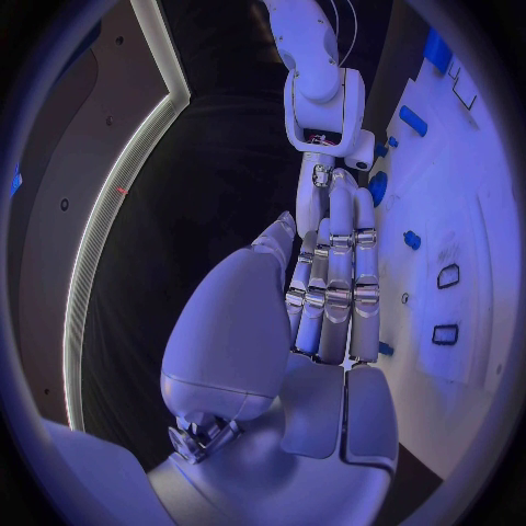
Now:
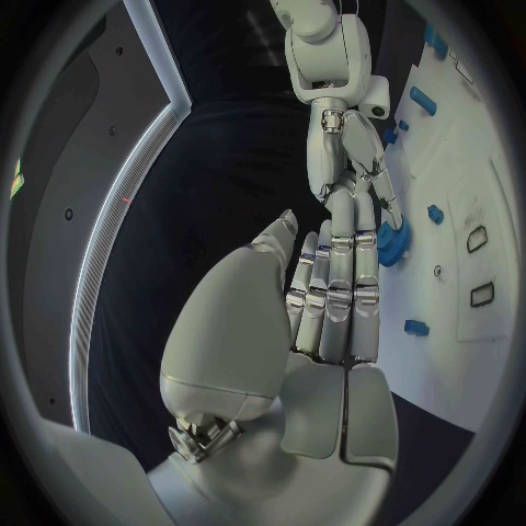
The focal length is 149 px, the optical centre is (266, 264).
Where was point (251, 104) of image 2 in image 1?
[250, 99]
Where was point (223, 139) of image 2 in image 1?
[220, 133]
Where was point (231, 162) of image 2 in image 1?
[227, 157]
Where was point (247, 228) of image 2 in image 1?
[239, 224]
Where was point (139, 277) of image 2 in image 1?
[134, 268]
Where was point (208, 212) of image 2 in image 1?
[203, 206]
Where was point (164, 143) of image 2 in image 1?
[162, 133]
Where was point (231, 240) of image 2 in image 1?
[224, 235]
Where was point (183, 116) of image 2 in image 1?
[181, 107]
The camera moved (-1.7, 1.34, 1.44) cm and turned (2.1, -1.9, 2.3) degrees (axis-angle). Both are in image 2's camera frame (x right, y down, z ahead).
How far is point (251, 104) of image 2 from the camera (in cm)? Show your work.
Match in image 1: (250, 99)
Lens distortion: too large to triangulate
Depth ≈ 81.3 cm
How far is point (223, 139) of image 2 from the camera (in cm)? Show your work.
Match in image 1: (220, 133)
Lens distortion: too large to triangulate
Depth ≈ 78.0 cm
